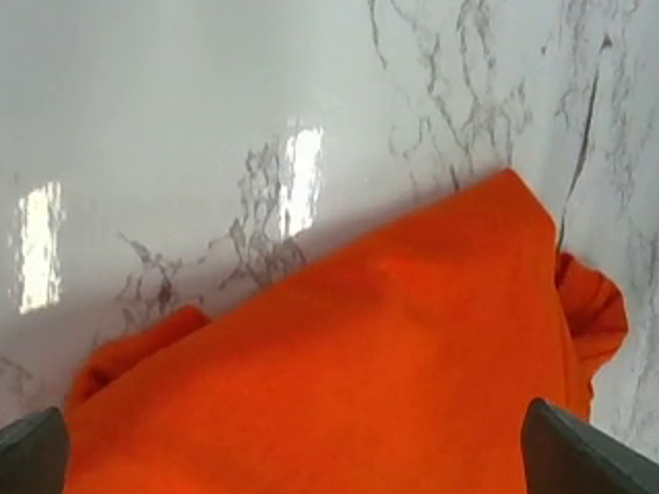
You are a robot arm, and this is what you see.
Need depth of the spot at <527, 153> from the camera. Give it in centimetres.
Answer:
About 32.1 cm.
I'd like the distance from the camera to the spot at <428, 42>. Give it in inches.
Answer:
About 10.8 in.
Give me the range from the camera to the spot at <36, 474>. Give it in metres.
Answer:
About 0.125 m.
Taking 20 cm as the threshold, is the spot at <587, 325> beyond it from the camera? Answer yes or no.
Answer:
Yes.
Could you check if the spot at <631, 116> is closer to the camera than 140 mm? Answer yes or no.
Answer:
No.
